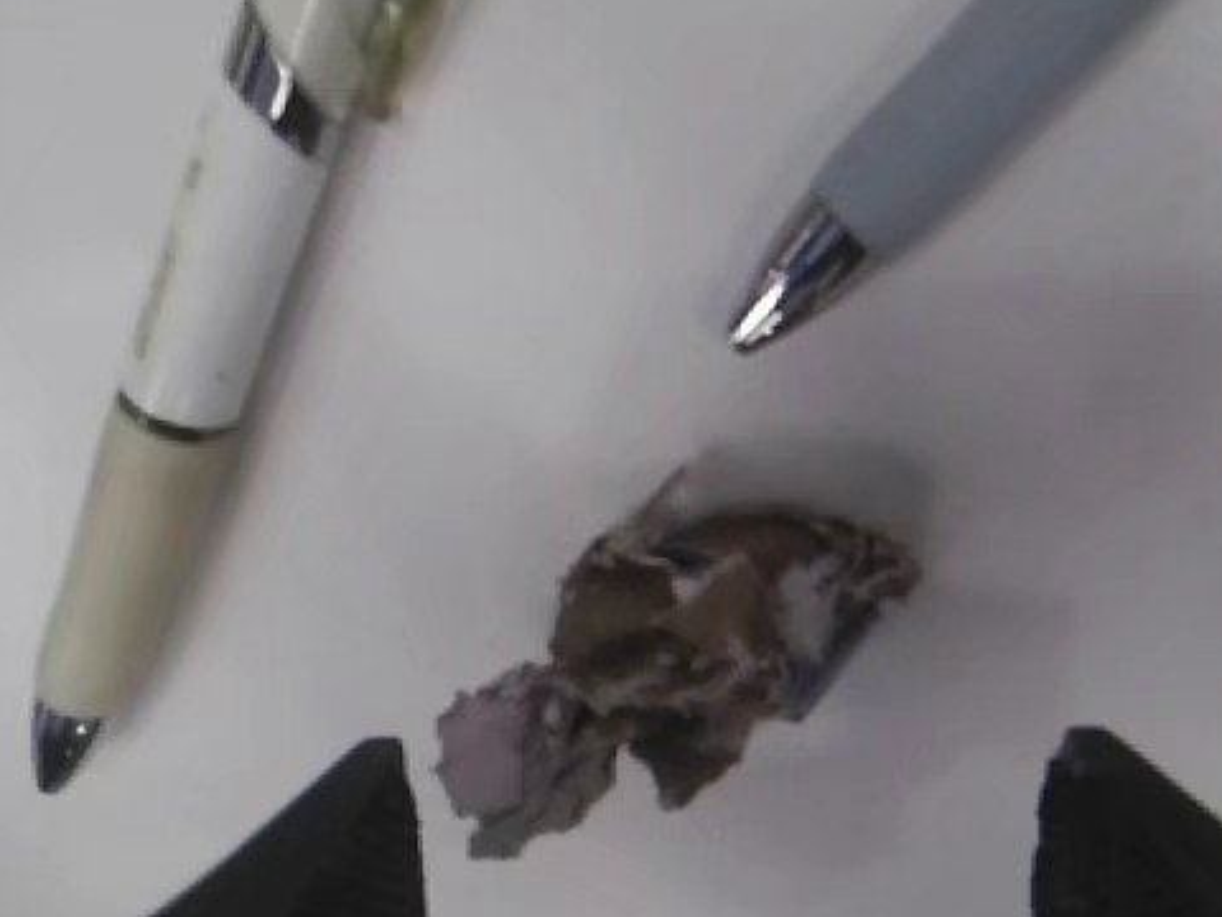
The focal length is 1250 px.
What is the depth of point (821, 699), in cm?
13.7
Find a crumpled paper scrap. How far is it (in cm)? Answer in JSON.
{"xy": [681, 645], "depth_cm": 12.1}
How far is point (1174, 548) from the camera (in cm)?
13.1
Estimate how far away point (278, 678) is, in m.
0.15
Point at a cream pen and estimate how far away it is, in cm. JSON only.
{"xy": [207, 327], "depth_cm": 12.0}
